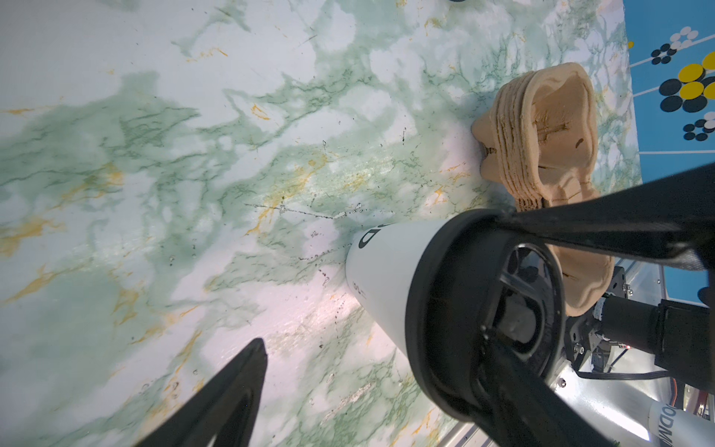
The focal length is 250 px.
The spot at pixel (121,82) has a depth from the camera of thirteen centimetres.
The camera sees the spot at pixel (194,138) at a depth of fifteen centimetres.
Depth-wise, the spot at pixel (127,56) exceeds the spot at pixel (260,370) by four centimetres.
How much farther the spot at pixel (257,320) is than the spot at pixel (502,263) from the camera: seven centimetres.
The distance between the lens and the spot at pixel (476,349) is nine centimetres.
